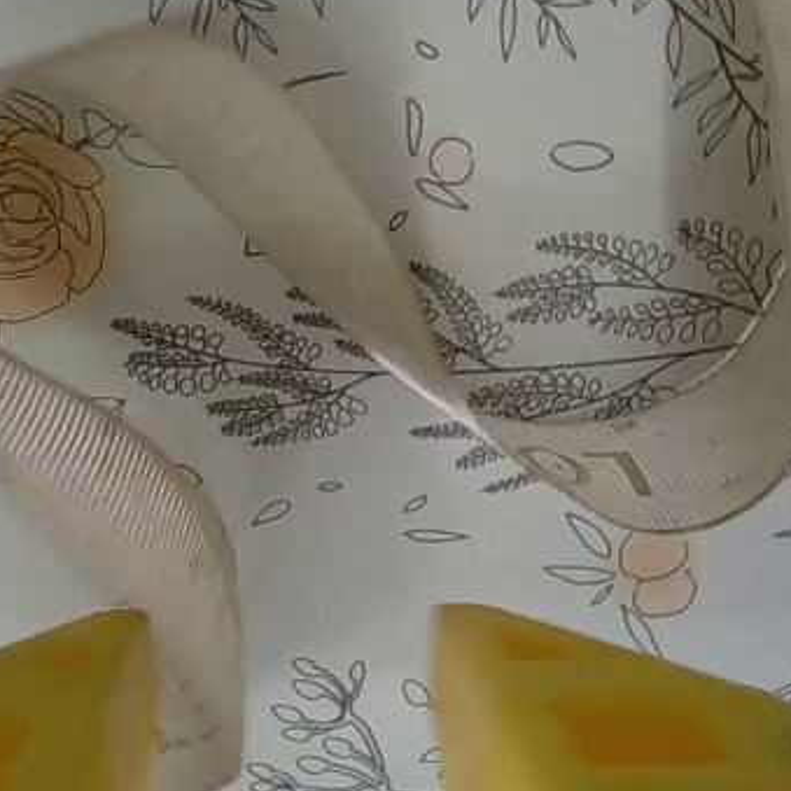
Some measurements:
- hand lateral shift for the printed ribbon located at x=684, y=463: Right: 5.6 cm
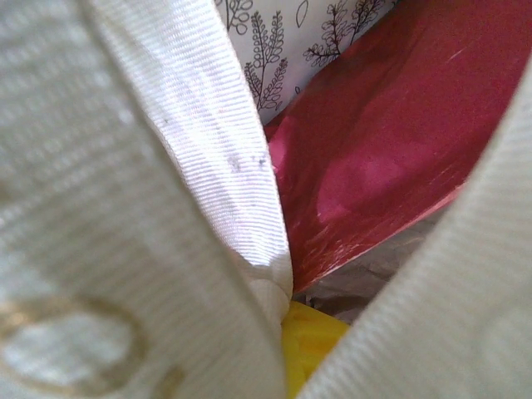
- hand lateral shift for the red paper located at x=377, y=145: Right: 2.5 cm
